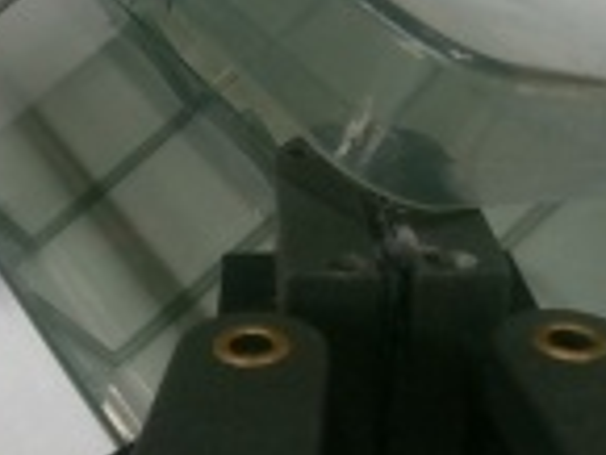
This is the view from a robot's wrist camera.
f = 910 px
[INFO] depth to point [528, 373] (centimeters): 7
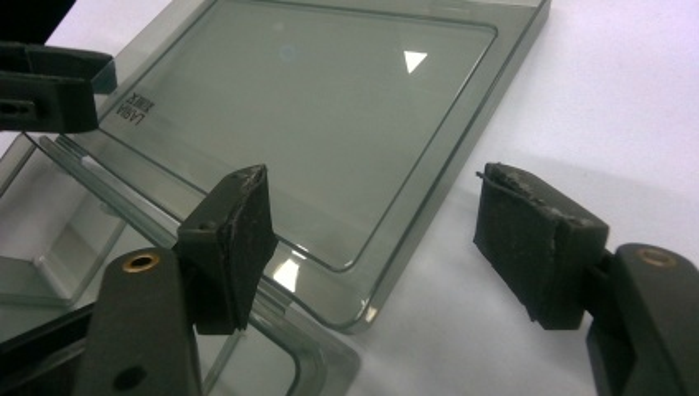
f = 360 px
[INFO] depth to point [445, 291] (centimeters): 11
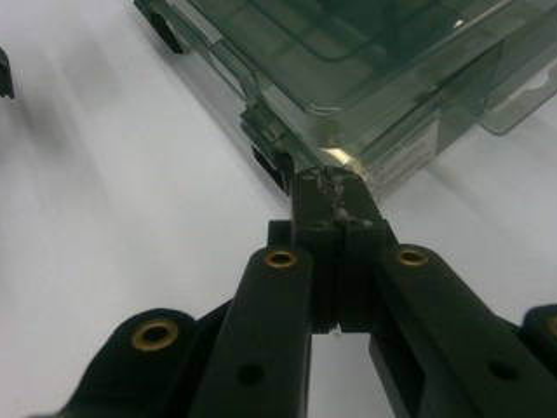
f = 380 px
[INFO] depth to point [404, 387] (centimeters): 7
